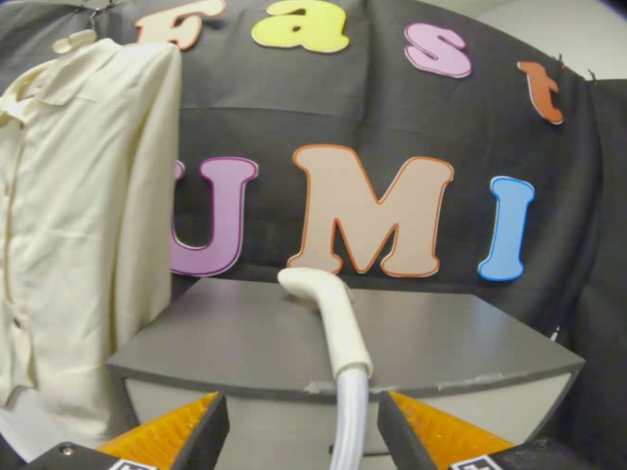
Tell me how far into the scene point column 215, row 317 sits, measured from the camera. -> It's about 363 mm away.
is point column 416, row 269 further away than 300 mm from cam
Answer yes or no. -> yes
depth of point column 207, row 383 -> That's 226 mm.
How far away does point column 274, row 436 sit from the point where this was shot? -> 241 mm.
Estimate the camera's range to point column 310, row 228. -> Around 672 mm.
